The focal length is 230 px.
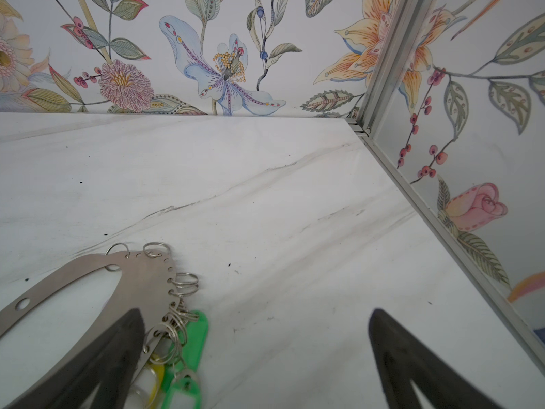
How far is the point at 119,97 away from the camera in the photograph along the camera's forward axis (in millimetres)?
392

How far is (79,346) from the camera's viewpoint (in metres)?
0.147

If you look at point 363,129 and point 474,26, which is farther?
point 363,129

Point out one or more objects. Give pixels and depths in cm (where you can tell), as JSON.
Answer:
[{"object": "keyring", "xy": [49, 288]}, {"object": "green-tagged keys", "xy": [196, 332], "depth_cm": 16.5}]

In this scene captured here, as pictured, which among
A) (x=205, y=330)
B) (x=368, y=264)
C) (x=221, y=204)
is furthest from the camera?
(x=221, y=204)

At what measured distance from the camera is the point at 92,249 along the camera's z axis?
7.92 inches

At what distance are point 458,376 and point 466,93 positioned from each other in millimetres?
361

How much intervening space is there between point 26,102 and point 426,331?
0.651 m

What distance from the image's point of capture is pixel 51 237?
20.3cm

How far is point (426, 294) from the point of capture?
217 millimetres

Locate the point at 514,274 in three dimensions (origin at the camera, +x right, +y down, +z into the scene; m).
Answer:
(0.259, 0.070, 0.273)

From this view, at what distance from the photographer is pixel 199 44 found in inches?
14.17

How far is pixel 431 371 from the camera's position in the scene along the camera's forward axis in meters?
0.069

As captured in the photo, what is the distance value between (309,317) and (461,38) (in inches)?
15.07

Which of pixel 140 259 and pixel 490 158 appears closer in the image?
pixel 140 259

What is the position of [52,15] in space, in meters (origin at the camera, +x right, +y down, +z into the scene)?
(-0.329, -0.264, 0.302)

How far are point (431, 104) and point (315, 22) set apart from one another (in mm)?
218

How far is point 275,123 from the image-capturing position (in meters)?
0.405
